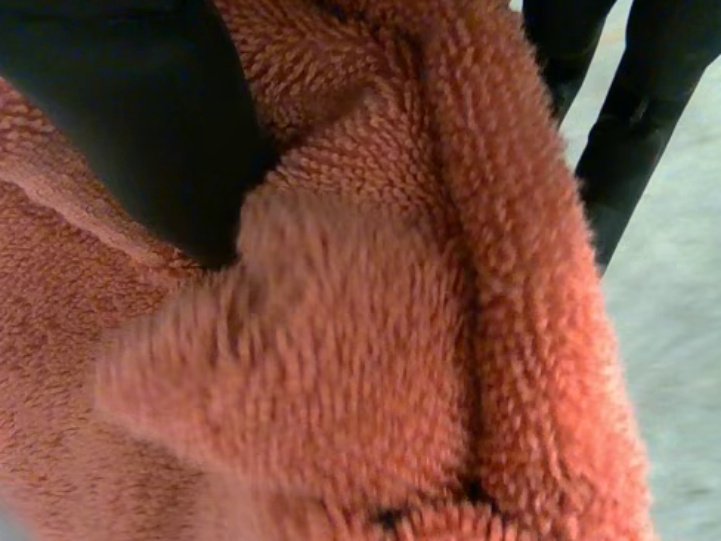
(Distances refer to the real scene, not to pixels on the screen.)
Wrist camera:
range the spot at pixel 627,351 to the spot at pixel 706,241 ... 5.1 inches
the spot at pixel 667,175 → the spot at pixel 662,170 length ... 0.3 inches
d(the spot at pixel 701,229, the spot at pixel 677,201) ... 1.5 inches
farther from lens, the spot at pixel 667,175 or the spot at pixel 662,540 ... the spot at pixel 667,175
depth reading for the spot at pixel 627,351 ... 21.5 inches
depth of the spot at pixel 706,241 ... 21.3 inches
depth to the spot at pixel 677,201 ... 22.3 inches
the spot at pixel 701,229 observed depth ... 21.5 inches
